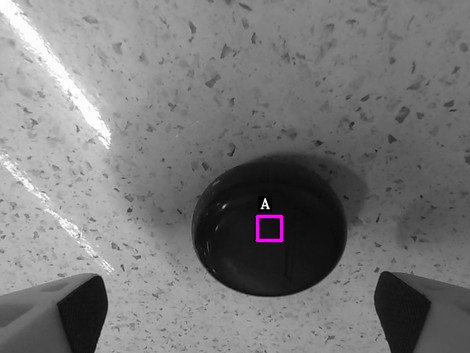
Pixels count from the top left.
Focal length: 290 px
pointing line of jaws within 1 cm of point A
No.
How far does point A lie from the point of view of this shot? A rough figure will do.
8 cm.
